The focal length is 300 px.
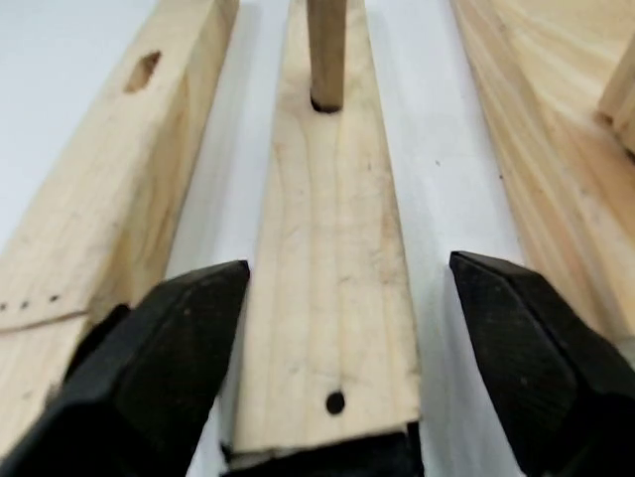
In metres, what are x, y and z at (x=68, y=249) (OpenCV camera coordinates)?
(-0.069, -0.001, 0.080)

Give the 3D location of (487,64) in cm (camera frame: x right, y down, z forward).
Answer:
(7.4, -8.8, 13.9)

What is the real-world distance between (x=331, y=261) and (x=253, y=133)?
91 mm

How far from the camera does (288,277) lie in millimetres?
92

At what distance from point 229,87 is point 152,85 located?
5.0 cm

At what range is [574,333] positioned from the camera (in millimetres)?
56

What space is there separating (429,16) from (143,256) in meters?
0.209

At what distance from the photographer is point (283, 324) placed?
83 millimetres

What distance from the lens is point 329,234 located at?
0.300 feet

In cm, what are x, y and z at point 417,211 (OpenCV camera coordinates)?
(3.6, -1.8, 12.0)

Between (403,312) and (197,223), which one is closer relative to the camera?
(403,312)

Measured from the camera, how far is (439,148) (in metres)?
0.134

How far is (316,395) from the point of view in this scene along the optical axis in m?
0.069

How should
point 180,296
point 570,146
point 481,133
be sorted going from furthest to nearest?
point 481,133 > point 570,146 > point 180,296

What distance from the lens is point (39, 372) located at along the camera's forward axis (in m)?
0.064

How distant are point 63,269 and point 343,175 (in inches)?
3.20

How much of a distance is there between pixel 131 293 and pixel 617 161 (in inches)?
5.86

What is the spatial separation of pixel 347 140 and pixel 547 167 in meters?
0.065

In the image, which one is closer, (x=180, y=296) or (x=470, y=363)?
(x=180, y=296)

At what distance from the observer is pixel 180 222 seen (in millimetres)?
123

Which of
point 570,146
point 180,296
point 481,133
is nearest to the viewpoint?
point 180,296

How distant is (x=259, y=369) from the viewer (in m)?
0.074
